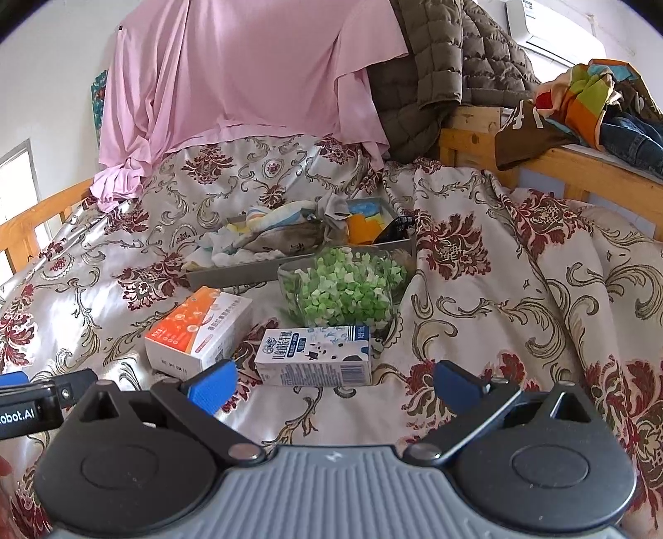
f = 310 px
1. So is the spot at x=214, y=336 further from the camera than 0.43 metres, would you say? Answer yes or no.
No.
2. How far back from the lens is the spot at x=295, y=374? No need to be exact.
0.29 metres, roughly.
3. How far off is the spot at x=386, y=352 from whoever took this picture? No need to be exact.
0.30 metres.
